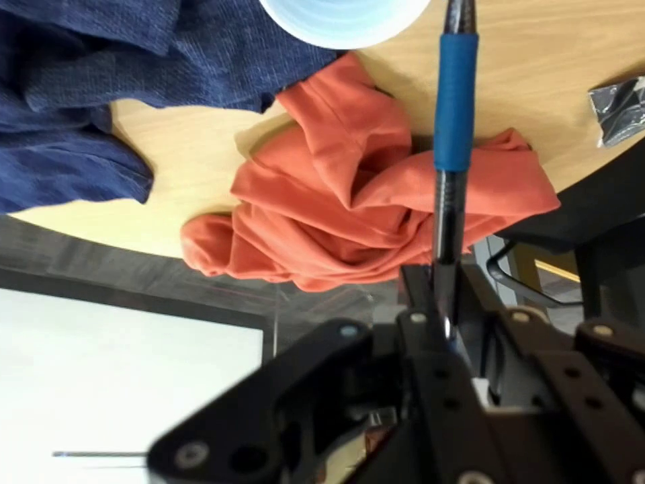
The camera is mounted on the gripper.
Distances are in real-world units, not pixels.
**Please determine how far apart pixel [479, 77] and pixel [47, 304] are. Tell me briefly.**
Close to 2956 millimetres.

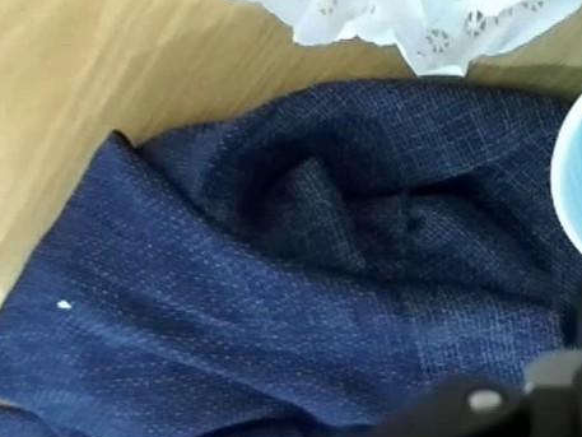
**Please determine how far apart pixel [59, 365] and pixel [399, 115] are. Tell me briefly.**
Close to 245 millimetres.

